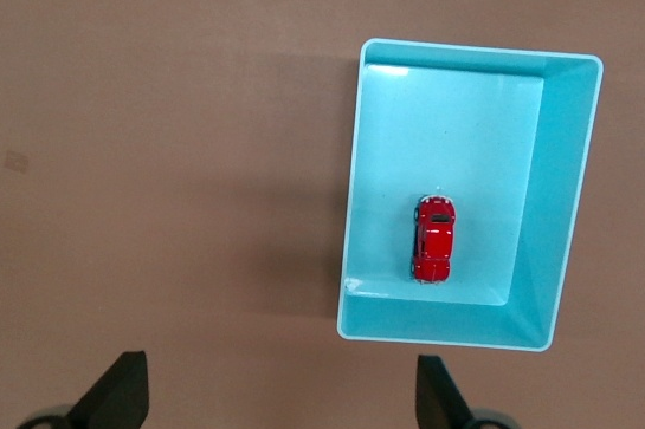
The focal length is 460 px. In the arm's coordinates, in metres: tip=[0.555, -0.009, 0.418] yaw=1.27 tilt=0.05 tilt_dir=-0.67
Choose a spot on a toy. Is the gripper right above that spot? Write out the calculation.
Toy: at (436, 213)
Where the gripper would land: (310, 193)
Gap right in the image: about 0.151 m
Gap up in the image: about -0.020 m
Image right, in the arm's axes = (cos(yaw), sin(yaw)) = (cos(1.27), sin(1.27)) = (0.296, 0.955)
Image up, in the arm's axes = (-sin(yaw), cos(yaw)) = (-0.955, 0.296)
Move = gap right * image right + gap up * image up = 0.151 * (0.296, 0.955) + (-0.020) * (-0.955, 0.296) = (0.064, 0.138) m
Goal = tip + move = (0.555, -0.009) + (0.064, 0.138) = (0.619, 0.129) m
Length of the move = sqrt(0.064^2 + 0.138^2) = 0.152 m
Lined up (within 0.02 m)? 0.152 >= 0.02, so no
